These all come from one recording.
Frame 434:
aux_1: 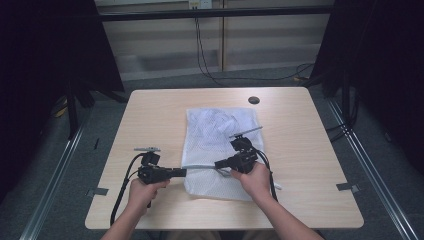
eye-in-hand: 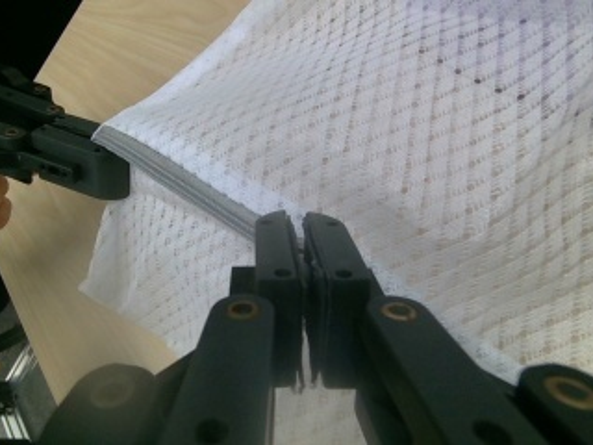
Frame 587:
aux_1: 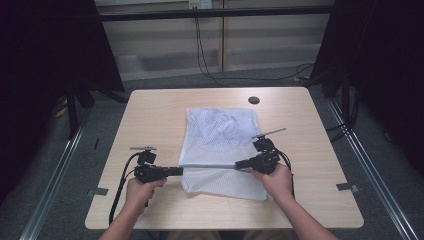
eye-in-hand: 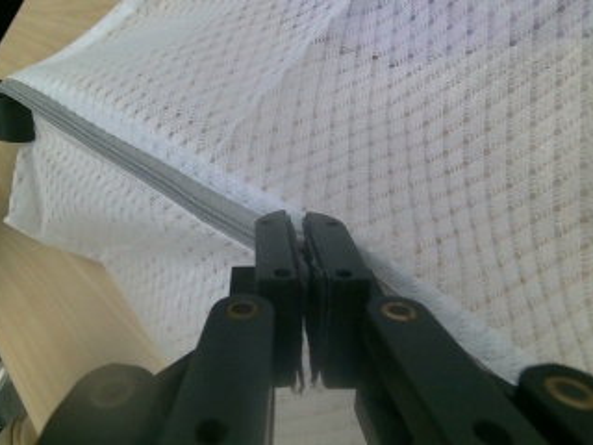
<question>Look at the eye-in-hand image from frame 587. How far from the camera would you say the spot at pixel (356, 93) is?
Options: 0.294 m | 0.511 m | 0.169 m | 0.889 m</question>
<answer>0.169 m</answer>
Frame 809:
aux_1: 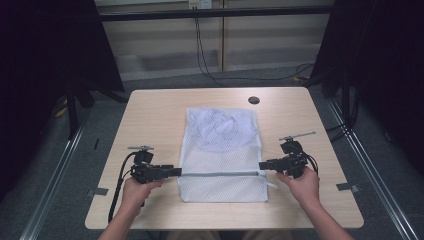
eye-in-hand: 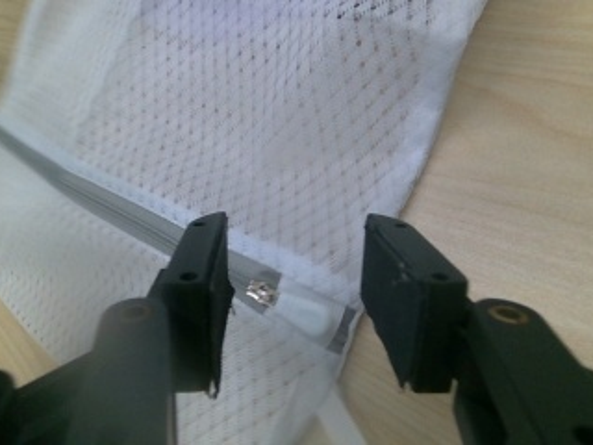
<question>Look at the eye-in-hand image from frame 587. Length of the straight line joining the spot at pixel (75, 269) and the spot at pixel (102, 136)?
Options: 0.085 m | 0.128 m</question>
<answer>0.128 m</answer>
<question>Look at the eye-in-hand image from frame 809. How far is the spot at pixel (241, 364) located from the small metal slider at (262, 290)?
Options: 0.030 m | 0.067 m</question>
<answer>0.030 m</answer>
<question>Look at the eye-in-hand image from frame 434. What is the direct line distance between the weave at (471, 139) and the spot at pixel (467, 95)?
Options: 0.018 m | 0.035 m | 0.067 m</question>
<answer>0.018 m</answer>
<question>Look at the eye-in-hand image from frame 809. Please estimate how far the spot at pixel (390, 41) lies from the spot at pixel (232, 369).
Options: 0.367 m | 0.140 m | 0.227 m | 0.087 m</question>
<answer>0.140 m</answer>
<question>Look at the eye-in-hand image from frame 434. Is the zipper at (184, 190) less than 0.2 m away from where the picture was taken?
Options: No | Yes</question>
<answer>Yes</answer>
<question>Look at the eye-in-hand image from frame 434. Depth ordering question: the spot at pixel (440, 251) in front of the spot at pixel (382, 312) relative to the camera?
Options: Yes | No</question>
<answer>No</answer>
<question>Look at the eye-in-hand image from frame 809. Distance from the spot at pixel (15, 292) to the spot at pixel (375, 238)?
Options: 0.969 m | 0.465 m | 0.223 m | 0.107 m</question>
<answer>0.223 m</answer>
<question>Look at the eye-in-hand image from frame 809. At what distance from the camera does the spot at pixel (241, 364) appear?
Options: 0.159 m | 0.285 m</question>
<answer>0.159 m</answer>
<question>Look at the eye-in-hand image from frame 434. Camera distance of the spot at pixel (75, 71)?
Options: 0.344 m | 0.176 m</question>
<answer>0.344 m</answer>
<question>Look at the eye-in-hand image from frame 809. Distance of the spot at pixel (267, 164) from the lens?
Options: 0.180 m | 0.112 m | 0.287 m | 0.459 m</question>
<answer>0.180 m</answer>
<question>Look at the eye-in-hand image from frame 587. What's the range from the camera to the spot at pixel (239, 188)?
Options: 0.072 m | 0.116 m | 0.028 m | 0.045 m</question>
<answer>0.116 m</answer>
